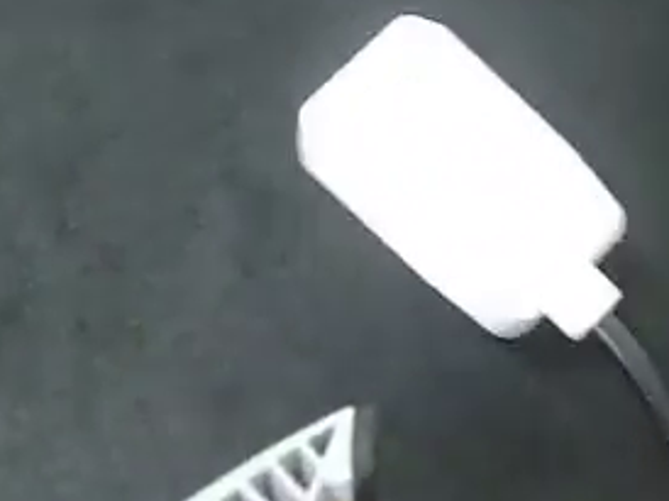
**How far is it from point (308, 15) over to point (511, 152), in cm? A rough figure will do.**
5 cm

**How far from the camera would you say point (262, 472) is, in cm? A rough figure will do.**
12 cm

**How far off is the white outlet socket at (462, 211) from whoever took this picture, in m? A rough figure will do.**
0.18 m

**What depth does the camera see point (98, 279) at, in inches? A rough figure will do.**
8 in

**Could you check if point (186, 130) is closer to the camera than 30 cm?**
yes

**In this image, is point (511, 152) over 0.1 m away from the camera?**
yes

